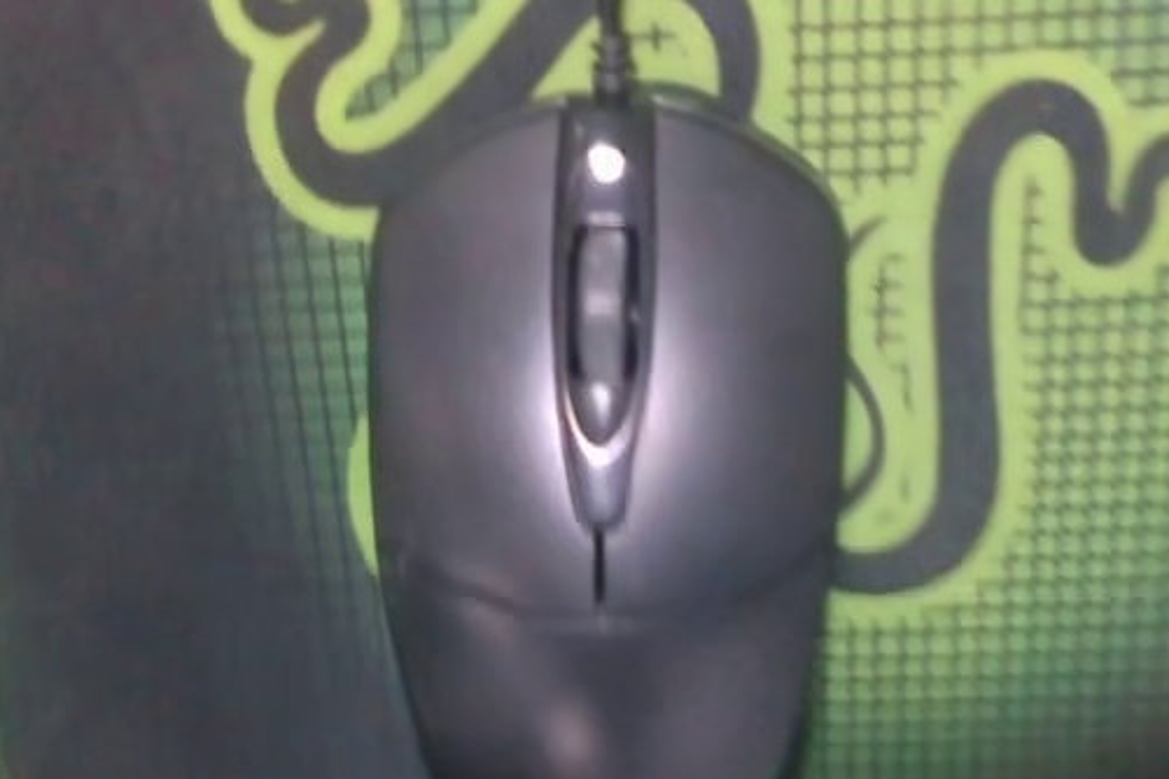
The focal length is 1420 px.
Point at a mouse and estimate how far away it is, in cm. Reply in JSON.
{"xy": [607, 386], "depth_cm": 16.1}
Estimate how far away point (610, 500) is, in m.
0.16
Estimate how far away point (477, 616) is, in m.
0.17
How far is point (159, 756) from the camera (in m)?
0.21
